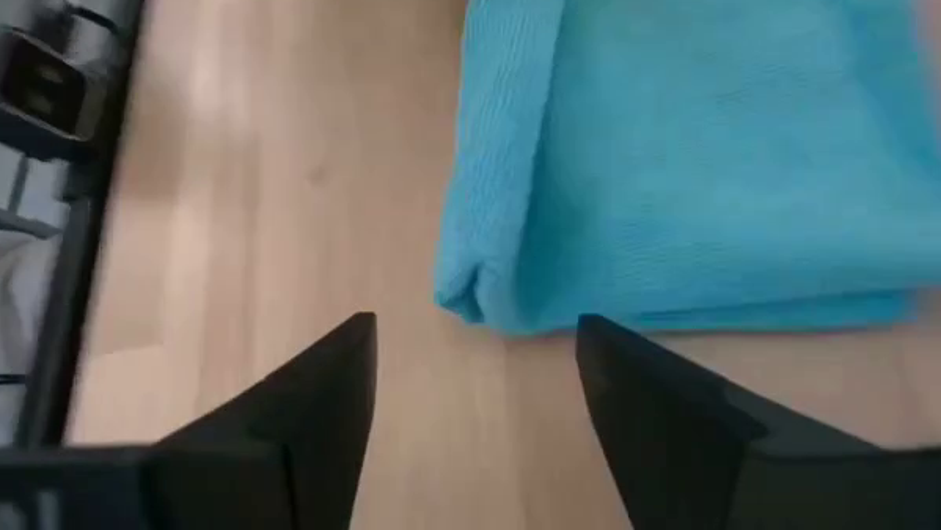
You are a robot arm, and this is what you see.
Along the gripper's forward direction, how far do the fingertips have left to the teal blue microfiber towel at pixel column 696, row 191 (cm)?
4.0 cm.
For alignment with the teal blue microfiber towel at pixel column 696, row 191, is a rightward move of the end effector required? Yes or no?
Yes.
